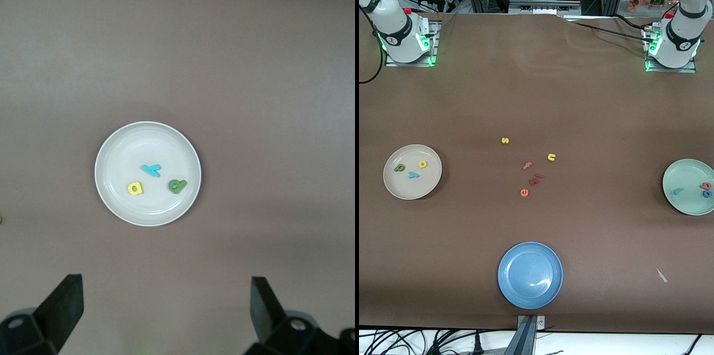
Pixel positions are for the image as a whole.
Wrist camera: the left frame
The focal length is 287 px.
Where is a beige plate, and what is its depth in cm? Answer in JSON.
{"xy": [114, 194], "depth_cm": 55.8}
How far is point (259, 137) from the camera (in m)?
0.546
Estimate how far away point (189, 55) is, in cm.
51.8
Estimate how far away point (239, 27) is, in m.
0.510
